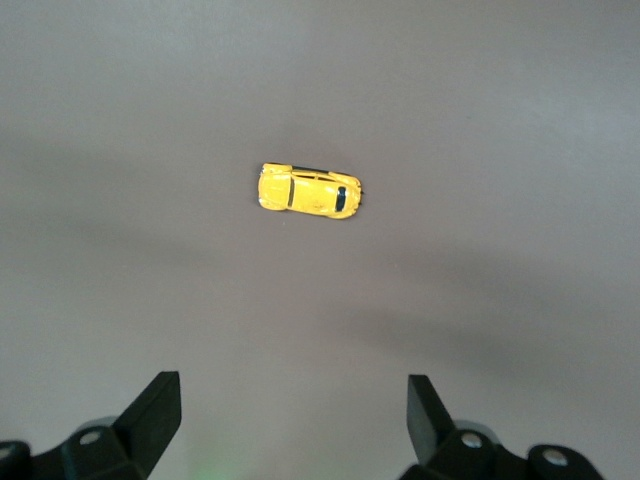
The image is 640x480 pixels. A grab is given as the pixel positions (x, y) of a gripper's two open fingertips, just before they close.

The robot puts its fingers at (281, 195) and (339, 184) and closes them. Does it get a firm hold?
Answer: No

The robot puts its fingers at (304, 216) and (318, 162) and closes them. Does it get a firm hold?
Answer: Yes

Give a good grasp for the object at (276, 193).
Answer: [[306, 218], [313, 159]]

